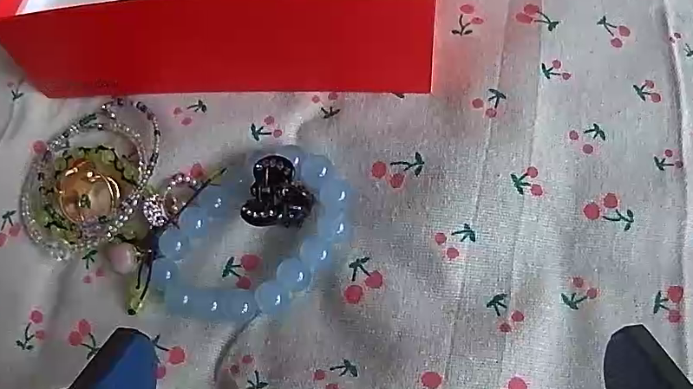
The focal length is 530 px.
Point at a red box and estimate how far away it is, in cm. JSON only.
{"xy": [81, 9], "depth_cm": 16.1}
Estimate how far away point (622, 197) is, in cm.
18.3
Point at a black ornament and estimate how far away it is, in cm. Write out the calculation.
Position in the image: (278, 201)
Edges: (271, 225), (290, 162)
Span in pixels = sqrt((290 - 271)^2 + (225 - 162)^2) = 66 px
Physical span ≈ 2.3 cm
Distance = focal length * physical span / span in pixels = 530 * 2.3 / 66 = 18.5 cm
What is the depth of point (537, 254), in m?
0.178
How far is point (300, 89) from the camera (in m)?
0.206
